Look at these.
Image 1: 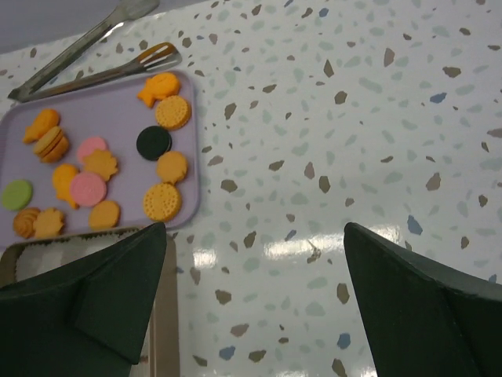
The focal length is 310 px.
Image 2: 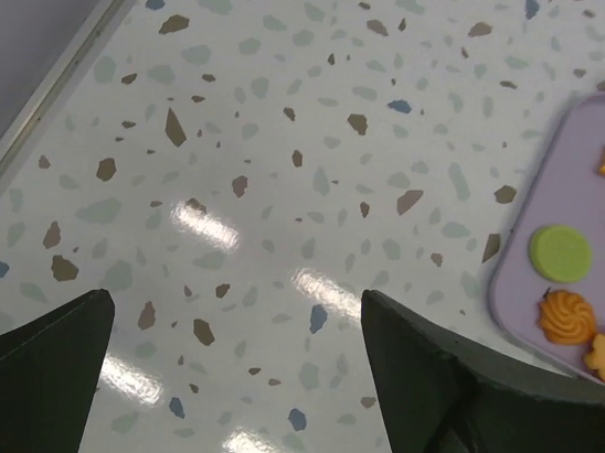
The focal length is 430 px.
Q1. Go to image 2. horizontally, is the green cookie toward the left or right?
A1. right

